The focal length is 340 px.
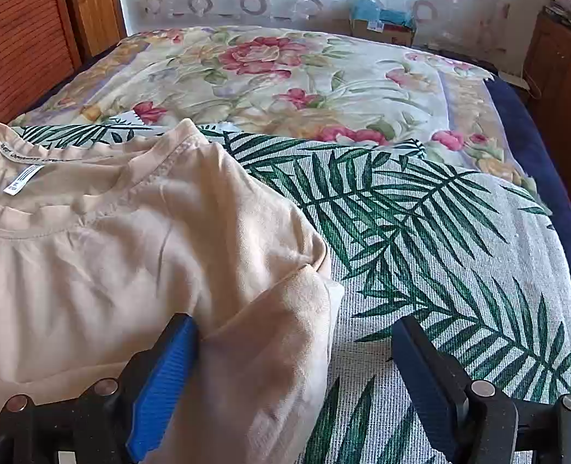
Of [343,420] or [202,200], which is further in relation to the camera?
[202,200]

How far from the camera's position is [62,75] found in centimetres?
92.4

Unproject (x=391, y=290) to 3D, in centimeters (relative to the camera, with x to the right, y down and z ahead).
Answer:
(4.2, 2.3, 13.0)

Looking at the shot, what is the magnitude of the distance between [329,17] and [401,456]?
1.869 m

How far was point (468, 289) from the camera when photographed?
5.02 inches

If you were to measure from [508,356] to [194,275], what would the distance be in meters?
0.130

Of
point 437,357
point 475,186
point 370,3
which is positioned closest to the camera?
point 437,357

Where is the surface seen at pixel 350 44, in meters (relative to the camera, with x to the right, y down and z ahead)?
(0.210, -0.614, 0.973)

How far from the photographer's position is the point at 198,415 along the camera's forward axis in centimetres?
9.6

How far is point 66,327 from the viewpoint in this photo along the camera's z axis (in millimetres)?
114

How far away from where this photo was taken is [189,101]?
736 millimetres

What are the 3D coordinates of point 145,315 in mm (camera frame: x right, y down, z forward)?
(-53, 31, 117)

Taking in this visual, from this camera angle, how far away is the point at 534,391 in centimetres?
9.6

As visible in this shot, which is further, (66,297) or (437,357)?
(66,297)

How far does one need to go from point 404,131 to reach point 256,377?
659 mm

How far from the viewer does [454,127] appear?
0.674 meters

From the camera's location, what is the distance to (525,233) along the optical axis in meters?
0.146

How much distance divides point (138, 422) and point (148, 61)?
109.5cm

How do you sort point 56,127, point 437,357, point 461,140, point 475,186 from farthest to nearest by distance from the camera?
point 461,140, point 56,127, point 475,186, point 437,357

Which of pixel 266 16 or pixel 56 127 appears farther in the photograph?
pixel 266 16

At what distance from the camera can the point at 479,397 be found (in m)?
0.065

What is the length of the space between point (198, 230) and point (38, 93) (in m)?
1.156

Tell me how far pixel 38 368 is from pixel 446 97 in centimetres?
94.0
